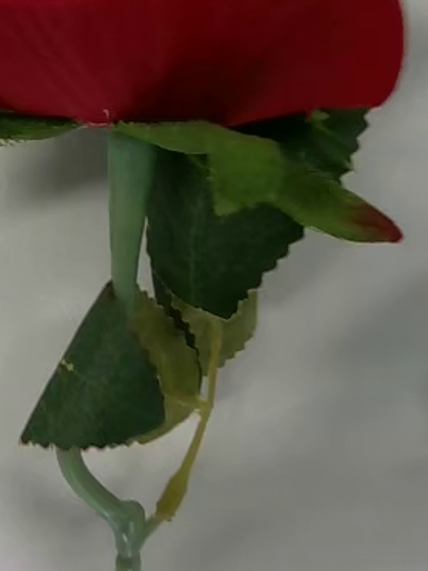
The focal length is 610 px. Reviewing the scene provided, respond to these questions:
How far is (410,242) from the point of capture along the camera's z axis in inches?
5.32

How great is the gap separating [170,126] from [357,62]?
2.3 centimetres

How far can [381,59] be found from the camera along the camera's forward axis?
66 mm

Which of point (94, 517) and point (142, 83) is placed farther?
point (94, 517)

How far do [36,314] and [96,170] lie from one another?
34 millimetres

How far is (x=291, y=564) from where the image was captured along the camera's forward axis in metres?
0.16

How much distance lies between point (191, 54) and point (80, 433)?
57 millimetres

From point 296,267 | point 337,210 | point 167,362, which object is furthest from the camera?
point 296,267

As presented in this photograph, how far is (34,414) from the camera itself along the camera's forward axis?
9.4 centimetres

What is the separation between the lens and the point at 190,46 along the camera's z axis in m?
0.06

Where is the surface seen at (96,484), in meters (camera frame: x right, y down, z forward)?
(-0.024, 0.040, 0.122)

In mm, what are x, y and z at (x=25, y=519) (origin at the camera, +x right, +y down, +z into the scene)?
(-46, 57, 146)

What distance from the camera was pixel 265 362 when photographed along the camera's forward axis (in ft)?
0.46

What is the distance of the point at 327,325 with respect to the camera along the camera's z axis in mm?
139

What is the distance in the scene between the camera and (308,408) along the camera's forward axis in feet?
0.48

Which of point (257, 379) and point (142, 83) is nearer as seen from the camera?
point (142, 83)

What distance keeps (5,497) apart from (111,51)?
0.12 m

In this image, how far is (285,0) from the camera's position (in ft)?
0.18

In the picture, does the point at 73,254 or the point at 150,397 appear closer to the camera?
the point at 150,397

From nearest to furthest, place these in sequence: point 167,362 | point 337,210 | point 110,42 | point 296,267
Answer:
point 110,42 → point 337,210 → point 167,362 → point 296,267

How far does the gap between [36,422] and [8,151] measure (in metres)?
0.06

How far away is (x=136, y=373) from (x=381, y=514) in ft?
0.31

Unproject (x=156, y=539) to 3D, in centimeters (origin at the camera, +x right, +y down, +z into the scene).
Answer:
(-1.5, 6.3, 15.3)
